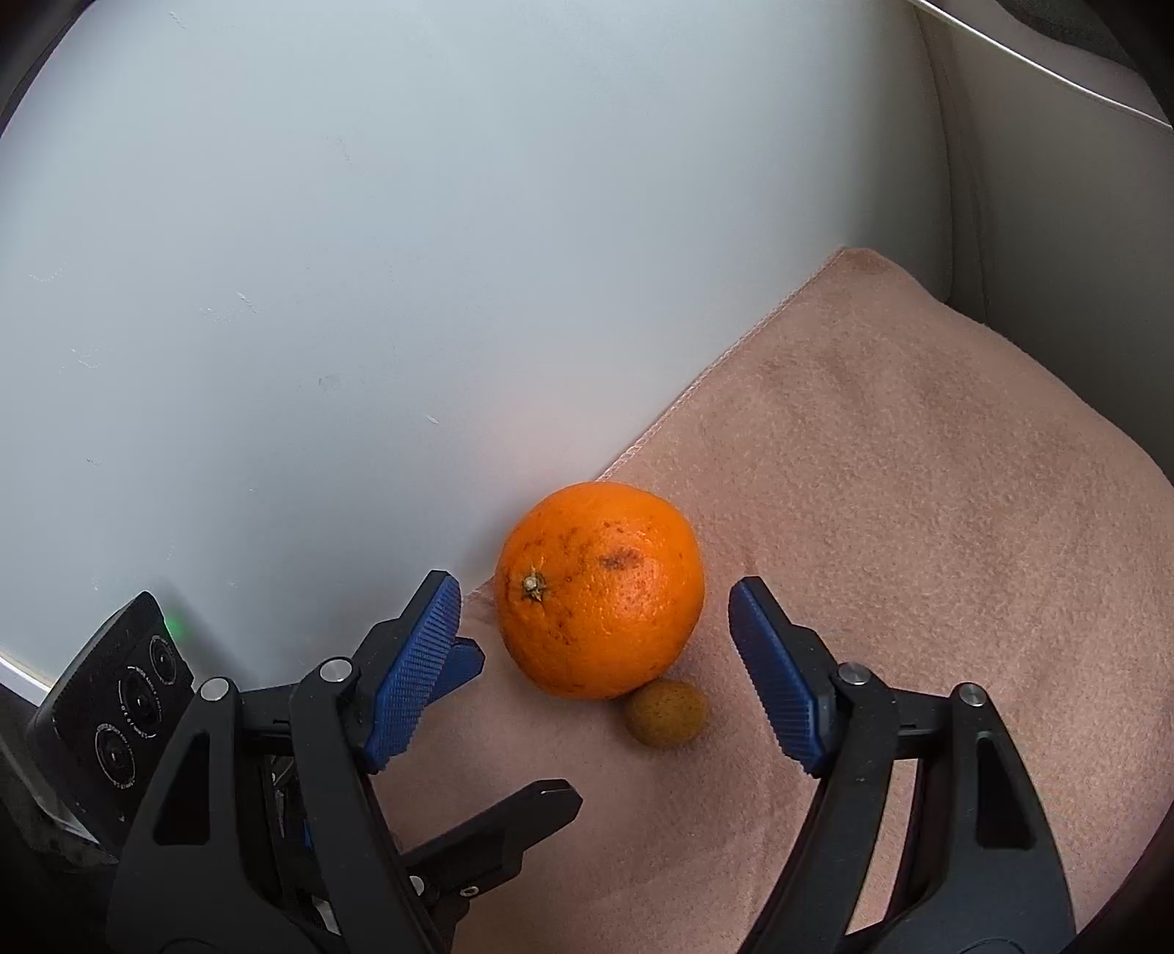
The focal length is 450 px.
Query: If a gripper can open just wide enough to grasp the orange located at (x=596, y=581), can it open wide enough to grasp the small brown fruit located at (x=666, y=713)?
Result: yes
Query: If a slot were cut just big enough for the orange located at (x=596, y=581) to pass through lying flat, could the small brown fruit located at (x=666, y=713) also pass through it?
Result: yes
